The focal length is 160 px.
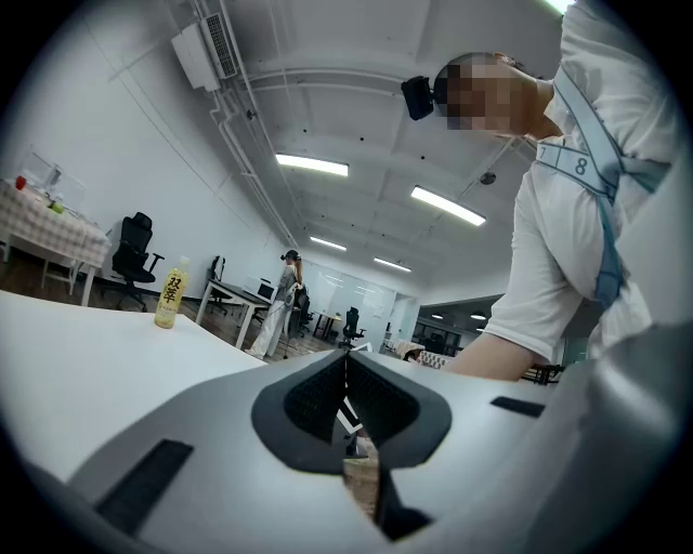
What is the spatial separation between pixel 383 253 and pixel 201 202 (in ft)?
16.826

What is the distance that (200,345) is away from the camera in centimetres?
35.8

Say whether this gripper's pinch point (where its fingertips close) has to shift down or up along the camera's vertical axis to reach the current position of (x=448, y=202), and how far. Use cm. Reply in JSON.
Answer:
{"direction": "up", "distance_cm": 100.6}

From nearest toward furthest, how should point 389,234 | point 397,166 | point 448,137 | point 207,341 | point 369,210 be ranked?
1. point 207,341
2. point 448,137
3. point 397,166
4. point 369,210
5. point 389,234

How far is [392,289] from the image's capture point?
527.9 cm

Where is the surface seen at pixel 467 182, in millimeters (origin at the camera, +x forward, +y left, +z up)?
(2181, -2061, 1539)

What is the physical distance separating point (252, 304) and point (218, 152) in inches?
110.47

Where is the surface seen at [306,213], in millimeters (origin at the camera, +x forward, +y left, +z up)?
(5179, 1268, 1975)

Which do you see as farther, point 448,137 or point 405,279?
point 405,279

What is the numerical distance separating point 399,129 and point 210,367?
2979 millimetres

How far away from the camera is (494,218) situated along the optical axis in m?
2.480

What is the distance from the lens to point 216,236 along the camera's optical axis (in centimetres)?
278.0

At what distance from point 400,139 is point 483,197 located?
5.828 feet

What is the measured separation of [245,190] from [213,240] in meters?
1.310

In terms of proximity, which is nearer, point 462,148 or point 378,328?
point 462,148

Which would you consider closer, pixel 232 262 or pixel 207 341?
pixel 207 341

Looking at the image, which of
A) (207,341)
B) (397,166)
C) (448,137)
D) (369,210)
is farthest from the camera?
(369,210)

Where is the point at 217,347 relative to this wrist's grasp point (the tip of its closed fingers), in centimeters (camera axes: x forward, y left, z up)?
(29.5, 40.4, -17.9)

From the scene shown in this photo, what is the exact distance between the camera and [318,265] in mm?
5374

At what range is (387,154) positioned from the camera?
7.699 feet

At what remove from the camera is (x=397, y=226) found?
420.1cm

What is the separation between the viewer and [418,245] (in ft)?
15.273

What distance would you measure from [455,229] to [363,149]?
269.4 cm

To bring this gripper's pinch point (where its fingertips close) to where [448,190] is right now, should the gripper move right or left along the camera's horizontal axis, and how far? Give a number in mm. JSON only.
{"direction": "right", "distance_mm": 1886}

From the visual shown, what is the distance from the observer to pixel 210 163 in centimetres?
203.8

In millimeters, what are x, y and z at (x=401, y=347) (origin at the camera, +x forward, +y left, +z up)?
(3943, -1462, -1962)

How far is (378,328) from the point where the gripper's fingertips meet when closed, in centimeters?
528.8
